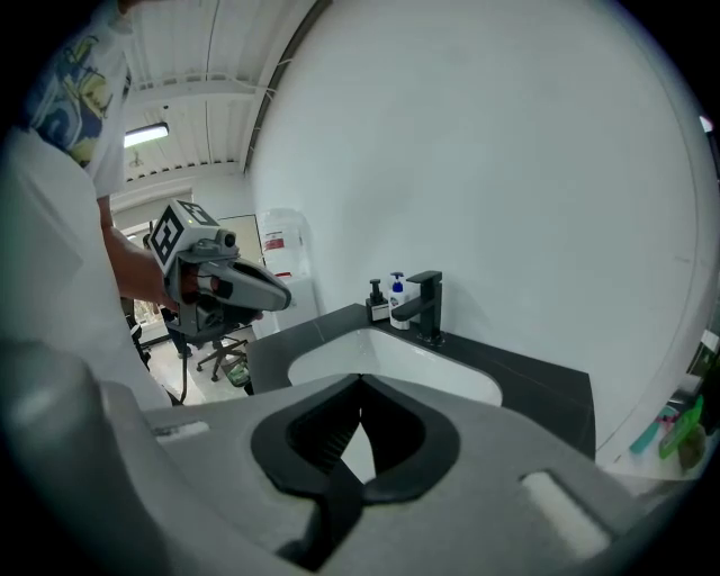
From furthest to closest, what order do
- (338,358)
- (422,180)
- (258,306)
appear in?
1. (338,358)
2. (422,180)
3. (258,306)

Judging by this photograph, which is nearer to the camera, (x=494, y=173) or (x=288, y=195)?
(x=494, y=173)

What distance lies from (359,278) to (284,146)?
1.218 m

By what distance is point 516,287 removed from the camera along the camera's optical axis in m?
0.282

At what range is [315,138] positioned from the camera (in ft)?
2.237

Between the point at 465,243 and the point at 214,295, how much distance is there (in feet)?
1.519

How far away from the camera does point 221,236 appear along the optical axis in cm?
18.1

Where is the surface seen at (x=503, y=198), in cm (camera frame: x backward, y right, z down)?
(-26.0, 28.7, -18.3)

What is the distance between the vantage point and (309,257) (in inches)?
40.20

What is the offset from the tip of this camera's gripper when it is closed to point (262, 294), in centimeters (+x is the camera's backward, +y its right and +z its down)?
(-5.6, -9.6, -4.7)

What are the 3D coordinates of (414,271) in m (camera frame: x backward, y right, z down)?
(-0.484, 0.155, -0.050)

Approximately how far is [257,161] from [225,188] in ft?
3.896

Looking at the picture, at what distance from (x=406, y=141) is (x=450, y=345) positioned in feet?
1.836

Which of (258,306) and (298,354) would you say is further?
(298,354)

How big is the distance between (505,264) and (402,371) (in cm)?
36.3

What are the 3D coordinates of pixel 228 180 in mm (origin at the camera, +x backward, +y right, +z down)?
(-2317, -2431, -1980)

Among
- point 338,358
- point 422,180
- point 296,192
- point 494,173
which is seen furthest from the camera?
point 296,192

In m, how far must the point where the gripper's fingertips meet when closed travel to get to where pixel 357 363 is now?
0.419

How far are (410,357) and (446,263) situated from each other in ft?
0.850

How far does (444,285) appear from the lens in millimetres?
418

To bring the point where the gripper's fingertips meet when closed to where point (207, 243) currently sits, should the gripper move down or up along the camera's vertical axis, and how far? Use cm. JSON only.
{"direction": "up", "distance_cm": 11.0}

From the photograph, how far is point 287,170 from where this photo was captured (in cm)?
102.4

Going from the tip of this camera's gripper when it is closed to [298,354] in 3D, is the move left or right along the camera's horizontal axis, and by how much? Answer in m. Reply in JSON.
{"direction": "left", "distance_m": 0.163}

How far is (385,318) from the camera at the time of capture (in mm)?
565

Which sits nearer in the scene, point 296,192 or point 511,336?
point 511,336

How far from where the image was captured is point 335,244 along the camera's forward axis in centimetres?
76.2

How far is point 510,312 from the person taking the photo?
30.1 centimetres
